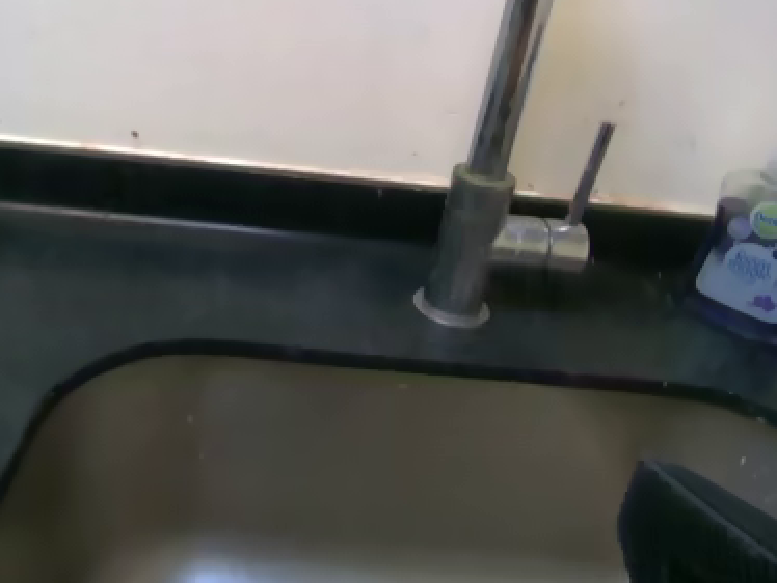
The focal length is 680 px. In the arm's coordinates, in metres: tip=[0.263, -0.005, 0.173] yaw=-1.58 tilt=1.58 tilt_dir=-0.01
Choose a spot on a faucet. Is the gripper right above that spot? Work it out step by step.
Faucet: pixel (514, 90)
Going straight down, the gripper lands: below the picture
Gap right in the picture ≈ 0.121 m
Gap up in the picture ≈ 0.303 m
Picture right, in the arm's axes = (cos(yaw), sin(yaw)) = (cos(-1.58), sin(-1.58)) = (-0.009, -1.000)
Picture up, in the arm's axes = (-sin(yaw), cos(yaw)) = (1.000, -0.009)
Move = gap right × picture right + gap up × picture up = 0.121 × (-0.009, -1.000) + 0.303 × (1.000, -0.009) = (0.302, -0.124) m
Goal = tip + move = (0.263, -0.005) + (0.302, -0.124) = (0.565, -0.129) m
Length of the move = √(0.302² + (-0.124)²) = 0.326 m
Lined up (within 0.02 m)? 0.326 ≥ 0.02, so no
